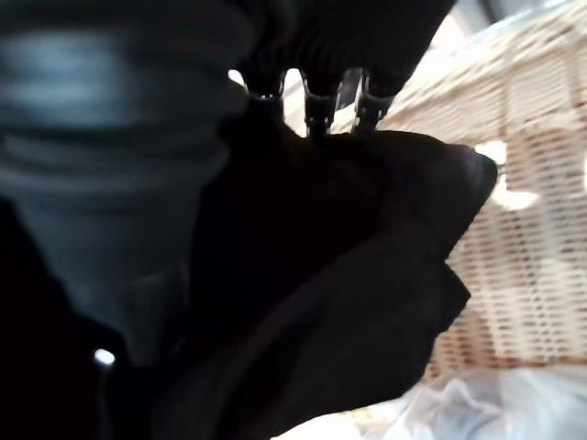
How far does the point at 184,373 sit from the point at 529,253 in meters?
0.250

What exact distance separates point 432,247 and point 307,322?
61 mm

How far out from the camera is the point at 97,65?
0.141ft

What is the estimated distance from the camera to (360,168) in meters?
0.136

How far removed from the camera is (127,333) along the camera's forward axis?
0.235 ft

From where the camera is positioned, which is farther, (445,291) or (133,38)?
(445,291)

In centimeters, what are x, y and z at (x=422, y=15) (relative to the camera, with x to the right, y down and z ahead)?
(3.6, -5.5, 7.2)

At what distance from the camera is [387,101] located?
119 mm

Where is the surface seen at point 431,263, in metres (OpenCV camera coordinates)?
(0.057, 0.011, 0.110)

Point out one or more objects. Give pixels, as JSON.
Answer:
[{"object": "black cloth", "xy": [348, 276]}]

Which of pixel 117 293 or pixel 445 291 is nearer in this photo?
pixel 117 293

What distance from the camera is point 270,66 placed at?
0.085m

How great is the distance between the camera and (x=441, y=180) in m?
0.129

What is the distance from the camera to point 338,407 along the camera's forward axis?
0.103 meters

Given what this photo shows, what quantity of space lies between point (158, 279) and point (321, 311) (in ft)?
0.169

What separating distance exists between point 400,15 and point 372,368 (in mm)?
109

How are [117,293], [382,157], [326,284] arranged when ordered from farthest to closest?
[382,157] → [326,284] → [117,293]

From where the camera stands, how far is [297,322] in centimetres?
9.0
